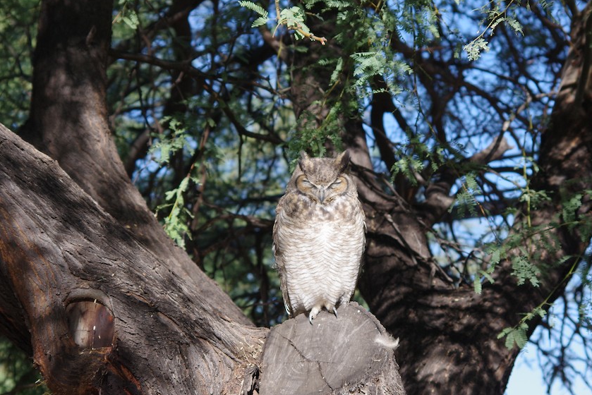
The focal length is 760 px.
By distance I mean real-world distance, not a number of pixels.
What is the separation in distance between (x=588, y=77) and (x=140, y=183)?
3.70 meters

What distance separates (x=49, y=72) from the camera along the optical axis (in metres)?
4.13

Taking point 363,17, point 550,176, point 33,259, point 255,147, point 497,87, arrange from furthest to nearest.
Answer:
point 255,147
point 497,87
point 550,176
point 363,17
point 33,259

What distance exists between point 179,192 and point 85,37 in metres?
1.00

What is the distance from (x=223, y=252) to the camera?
5.66m

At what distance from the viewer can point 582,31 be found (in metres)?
4.71

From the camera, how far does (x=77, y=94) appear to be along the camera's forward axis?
13.4 feet

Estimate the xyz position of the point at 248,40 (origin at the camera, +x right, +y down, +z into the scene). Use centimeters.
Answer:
(-37, -121, 590)

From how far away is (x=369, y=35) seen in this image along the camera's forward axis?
11.7 feet

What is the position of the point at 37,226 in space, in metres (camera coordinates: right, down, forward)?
(-0.91, 0.10, 2.70)

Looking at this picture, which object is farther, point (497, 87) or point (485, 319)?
point (497, 87)

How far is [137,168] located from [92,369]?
361 cm

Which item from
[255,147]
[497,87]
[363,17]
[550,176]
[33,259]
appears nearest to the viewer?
[33,259]

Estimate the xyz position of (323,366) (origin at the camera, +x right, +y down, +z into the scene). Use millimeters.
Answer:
(101, 621, 2778)

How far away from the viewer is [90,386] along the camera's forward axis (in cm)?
260

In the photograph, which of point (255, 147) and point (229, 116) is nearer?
point (229, 116)

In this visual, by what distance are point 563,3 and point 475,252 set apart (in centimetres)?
155

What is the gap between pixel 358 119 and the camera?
4233 mm

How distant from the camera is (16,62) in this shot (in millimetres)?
5815

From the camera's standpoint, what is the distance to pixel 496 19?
2994mm

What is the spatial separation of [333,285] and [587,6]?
2.50m

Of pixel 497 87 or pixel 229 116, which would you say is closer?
pixel 229 116

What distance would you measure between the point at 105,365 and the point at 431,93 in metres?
3.28
